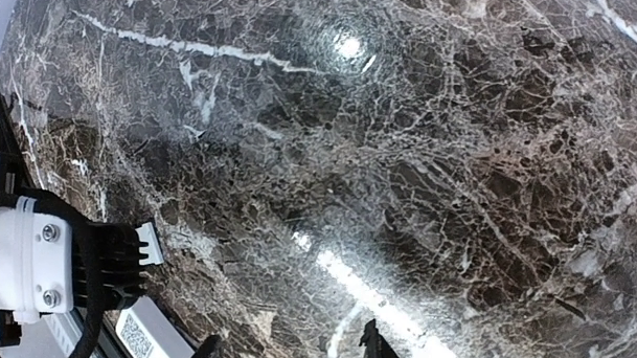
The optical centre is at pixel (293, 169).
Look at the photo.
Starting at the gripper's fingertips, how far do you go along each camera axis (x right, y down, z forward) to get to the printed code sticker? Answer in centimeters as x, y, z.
(-9.6, 6.0, 10.0)
